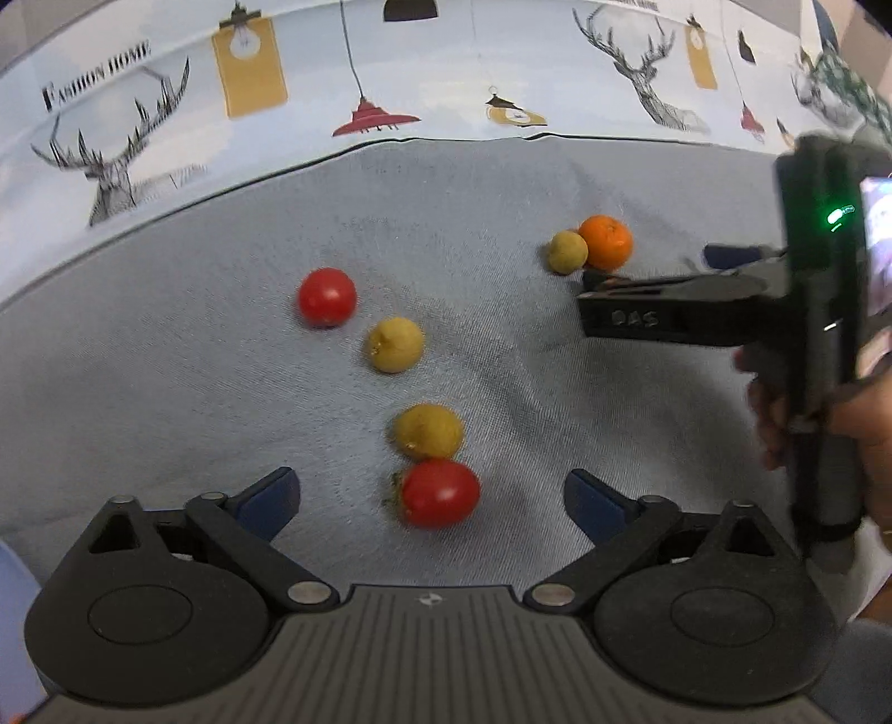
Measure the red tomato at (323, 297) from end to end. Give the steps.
True span ≈ 3.1 cm
Opposite edges: (297, 297), (357, 297)
Span in the image = 357 − 297 = 60 px
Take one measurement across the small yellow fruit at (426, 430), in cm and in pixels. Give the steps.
True span ≈ 3.0 cm
Opposite edges: (393, 433), (462, 428)
Span in the image = √((462 − 393)² + (433 − 428)²) = 69 px
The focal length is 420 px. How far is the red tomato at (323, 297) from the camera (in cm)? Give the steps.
Distance from the camera = focal length × true span ÷ span in the image = 420 × 3.1 ÷ 60 = 21.7 cm
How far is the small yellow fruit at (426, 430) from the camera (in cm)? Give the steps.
Distance from the camera = focal length × true span ÷ span in the image = 420 × 3.0 ÷ 69 = 18.3 cm
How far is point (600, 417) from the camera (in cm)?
18.9
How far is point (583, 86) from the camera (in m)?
0.375
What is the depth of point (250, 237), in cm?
24.0
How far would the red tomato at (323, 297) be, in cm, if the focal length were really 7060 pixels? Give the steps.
Distance from the camera = focal length × true span ÷ span in the image = 7060 × 3.1 ÷ 60 = 364.8 cm
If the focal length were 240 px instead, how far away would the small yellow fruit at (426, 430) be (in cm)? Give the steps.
Distance from the camera = focal length × true span ÷ span in the image = 240 × 3.0 ÷ 69 = 10.4 cm
